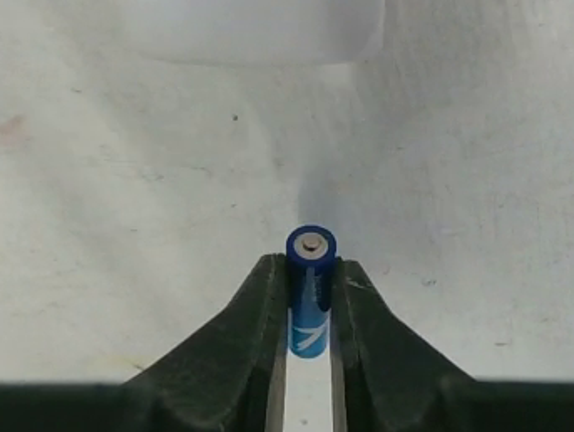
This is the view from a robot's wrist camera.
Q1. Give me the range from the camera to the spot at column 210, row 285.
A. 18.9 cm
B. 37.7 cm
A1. A.

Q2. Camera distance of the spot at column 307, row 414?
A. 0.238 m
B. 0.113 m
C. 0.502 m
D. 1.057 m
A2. A.

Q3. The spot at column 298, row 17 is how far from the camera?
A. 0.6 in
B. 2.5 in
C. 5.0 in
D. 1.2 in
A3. C.

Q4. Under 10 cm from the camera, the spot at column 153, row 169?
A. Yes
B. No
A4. B.

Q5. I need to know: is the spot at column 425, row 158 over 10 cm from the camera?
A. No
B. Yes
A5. B.

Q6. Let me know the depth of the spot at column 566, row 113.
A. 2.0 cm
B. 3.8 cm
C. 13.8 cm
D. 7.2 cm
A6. C.

